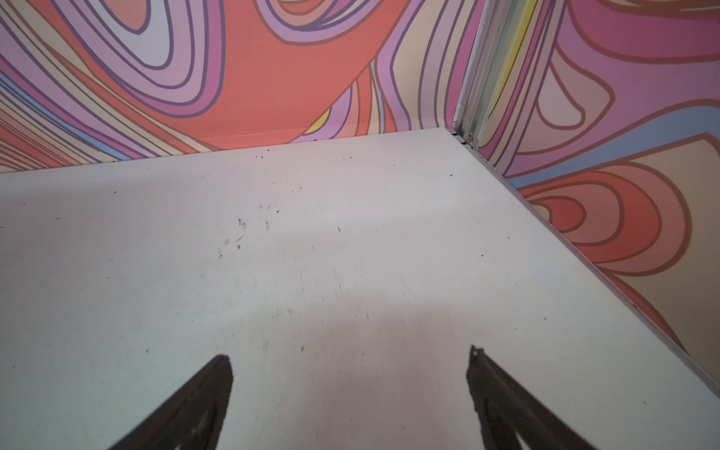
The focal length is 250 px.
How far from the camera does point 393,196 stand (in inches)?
11.65

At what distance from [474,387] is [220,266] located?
0.694 feet

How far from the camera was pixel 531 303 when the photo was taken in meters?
0.201

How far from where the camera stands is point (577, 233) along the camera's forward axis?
0.286 m

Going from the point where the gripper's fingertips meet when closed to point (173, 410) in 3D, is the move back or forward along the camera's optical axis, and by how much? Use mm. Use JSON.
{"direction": "back", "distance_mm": 28}

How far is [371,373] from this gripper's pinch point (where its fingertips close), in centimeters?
8.3

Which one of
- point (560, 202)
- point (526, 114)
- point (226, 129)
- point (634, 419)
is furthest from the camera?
point (226, 129)

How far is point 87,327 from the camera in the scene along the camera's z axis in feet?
0.622

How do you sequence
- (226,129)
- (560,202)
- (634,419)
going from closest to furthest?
(634,419), (560,202), (226,129)

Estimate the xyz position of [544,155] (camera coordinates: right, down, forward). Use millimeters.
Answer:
(249, -82, 318)

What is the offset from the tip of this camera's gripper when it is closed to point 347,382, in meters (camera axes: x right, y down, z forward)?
(-0.001, 0.045, 0.067)

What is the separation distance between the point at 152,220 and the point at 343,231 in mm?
207

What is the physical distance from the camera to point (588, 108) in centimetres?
25.9

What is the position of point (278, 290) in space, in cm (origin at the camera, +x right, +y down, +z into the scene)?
(-5.7, 5.1, 21.0)

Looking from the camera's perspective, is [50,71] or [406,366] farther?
[50,71]

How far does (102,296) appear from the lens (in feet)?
0.681

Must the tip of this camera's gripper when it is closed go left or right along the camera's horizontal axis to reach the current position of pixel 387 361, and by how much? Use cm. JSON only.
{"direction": "right", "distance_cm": 2.6}

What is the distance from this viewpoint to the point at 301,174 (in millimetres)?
328

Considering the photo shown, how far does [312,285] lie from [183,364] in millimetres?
100

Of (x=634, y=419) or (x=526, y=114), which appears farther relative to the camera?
(x=526, y=114)

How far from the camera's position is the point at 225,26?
319 millimetres

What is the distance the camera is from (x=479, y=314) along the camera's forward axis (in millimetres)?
195

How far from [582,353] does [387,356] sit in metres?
0.136

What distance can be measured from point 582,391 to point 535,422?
0.147 m

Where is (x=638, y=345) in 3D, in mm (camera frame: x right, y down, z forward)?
(205, 80, 178)

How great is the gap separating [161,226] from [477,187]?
35.7cm
